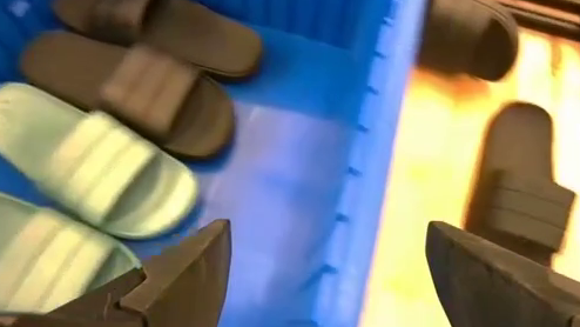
Q1. For this image, determine the depth of the surface at column 202, row 162. [centimeters] Tell me briefly.
A1. Somewhere near 43.2 cm.

Q2. Please estimate how far the surface at column 202, row 162 lies from the surface at column 427, row 285. [centimeters] Tell me briefly.
A2. I get 28.3 cm.

Q3. The surface at column 567, row 254 — depth? [centimeters] Tell me briefly.
A3. Approximately 43.1 cm.

Q4. what is distance between the surface at column 247, row 13 and the surface at column 187, row 287
[centimeters] Tell me briefly.
A4. About 48.4 cm, straight-line.

Q5. The surface at column 427, row 285 — depth? [centimeters] Tell me briefly.
A5. That's 40.9 cm.

